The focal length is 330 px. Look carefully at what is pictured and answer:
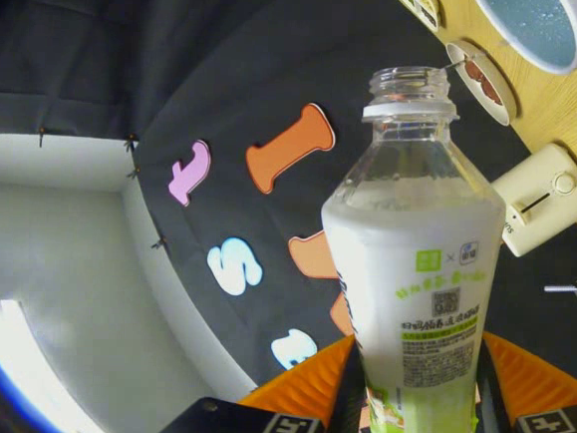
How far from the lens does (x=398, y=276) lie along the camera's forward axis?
0.268 ft

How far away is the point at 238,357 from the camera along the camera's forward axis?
119.6cm

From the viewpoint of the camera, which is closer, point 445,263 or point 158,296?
point 445,263

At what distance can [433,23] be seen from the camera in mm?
410

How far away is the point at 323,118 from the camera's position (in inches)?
30.57

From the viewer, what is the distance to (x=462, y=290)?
3.14 inches

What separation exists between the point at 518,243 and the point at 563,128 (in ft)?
0.578

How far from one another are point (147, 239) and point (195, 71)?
100.9cm

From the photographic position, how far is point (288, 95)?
837 millimetres

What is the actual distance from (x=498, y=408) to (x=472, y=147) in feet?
2.084

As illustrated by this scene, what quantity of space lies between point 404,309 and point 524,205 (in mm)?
313

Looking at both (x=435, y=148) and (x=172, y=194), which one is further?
(x=172, y=194)

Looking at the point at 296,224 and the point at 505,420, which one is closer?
the point at 505,420

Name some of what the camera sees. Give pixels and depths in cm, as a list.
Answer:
- juice bottle (413,266): 7.9 cm

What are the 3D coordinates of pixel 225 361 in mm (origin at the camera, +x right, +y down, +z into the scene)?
(-359, 746, 1377)

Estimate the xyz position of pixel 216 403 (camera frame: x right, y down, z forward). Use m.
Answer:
(-0.030, 0.064, 0.084)

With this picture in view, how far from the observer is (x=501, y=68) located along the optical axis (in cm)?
32.3

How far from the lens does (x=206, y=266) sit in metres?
1.164
